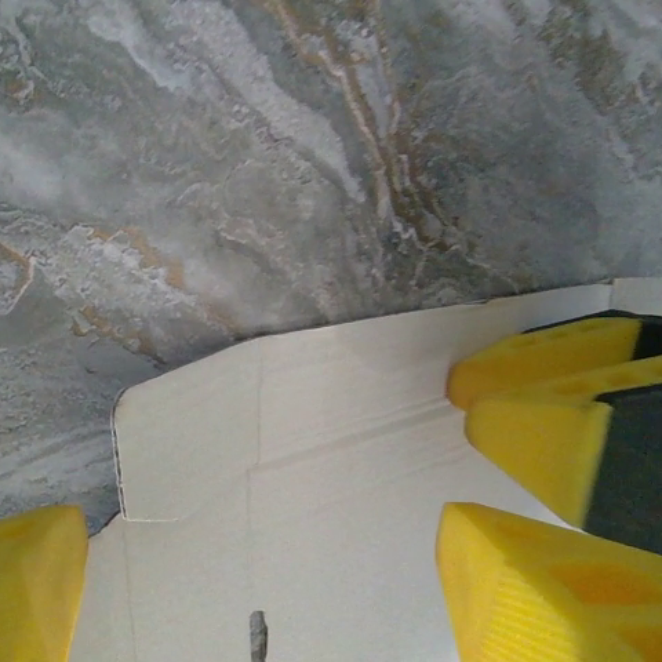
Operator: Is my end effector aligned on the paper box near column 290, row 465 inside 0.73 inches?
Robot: No.
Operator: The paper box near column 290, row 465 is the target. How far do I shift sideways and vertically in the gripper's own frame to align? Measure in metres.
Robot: To center the paper box near column 290, row 465 on the tool axis, the gripper moves 0.010 metres right and 0.036 metres down.
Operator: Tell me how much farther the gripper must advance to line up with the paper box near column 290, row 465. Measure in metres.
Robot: The along-axis distance from the fingertips to the paper box near column 290, row 465 works out to 0.062 metres.
